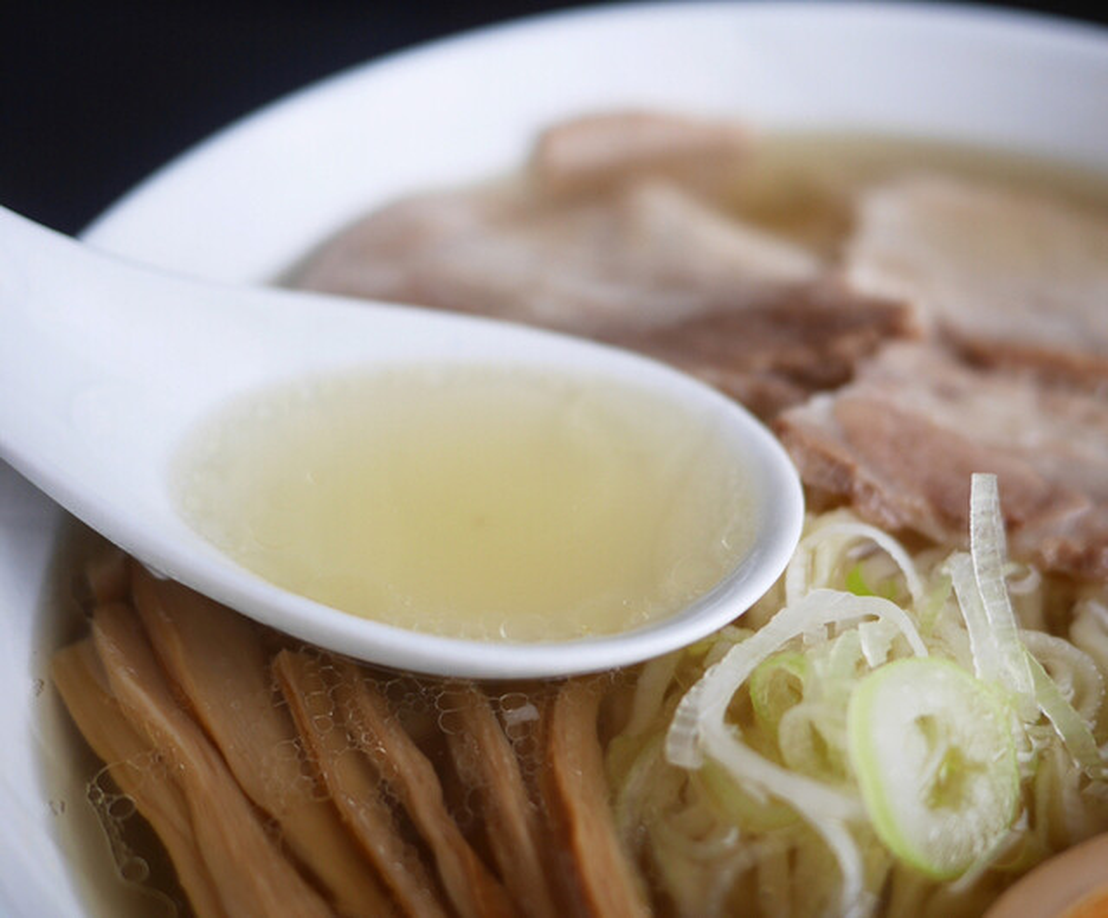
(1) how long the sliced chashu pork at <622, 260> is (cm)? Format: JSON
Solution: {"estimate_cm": 8.5}
